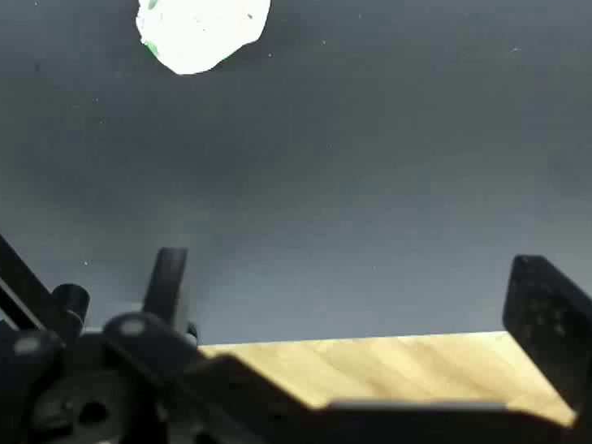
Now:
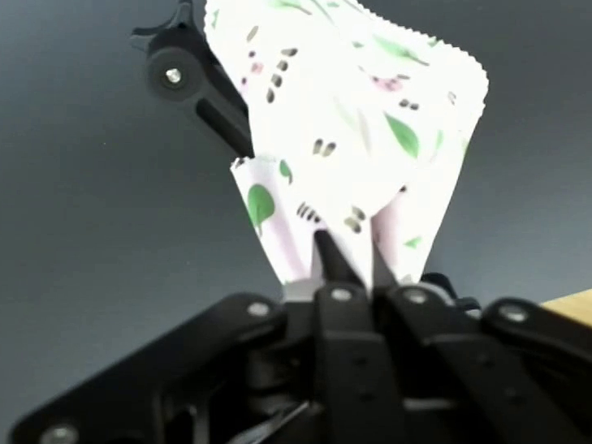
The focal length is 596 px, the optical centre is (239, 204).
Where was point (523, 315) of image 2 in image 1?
on the gripper
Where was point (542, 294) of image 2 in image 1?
[254, 334]
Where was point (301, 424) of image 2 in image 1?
on the gripper
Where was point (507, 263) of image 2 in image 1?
[226, 299]
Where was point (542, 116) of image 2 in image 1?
[270, 174]
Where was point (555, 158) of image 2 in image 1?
[278, 216]
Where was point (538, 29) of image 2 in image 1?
[275, 96]
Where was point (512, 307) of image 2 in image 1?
on the gripper
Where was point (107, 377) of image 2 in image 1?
on the gripper
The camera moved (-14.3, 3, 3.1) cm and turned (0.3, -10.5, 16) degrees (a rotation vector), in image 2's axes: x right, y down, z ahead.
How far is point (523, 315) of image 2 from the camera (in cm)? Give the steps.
Same point in image 1: it moves with the camera, so can't triangulate
Estimated depth ~ 12.0 cm
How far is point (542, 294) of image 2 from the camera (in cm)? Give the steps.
Same point in image 1: (254, 334)
Lens distortion: small
Without the rotation = (254, 334) rotated by (-0.3, 10.5, -16) degrees = (401, 316)
Shift in x = 401 - 542 = -141 px
Pixels from centre = 401 - 239 = 162 px
Depth = (focal length * move right - pixels from centre * move ahead) / shift = (596 * (-14.3) - 162 * 3.1) / (-141) = (-8522.8 - 502.2) / (-141) = -9025 / (-141) = 64.0 cm
